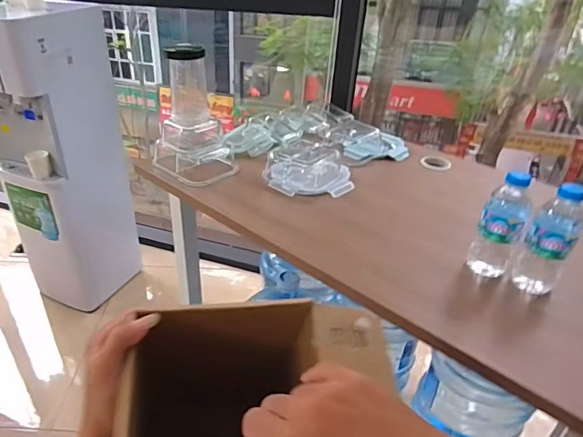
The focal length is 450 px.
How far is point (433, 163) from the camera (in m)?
1.04
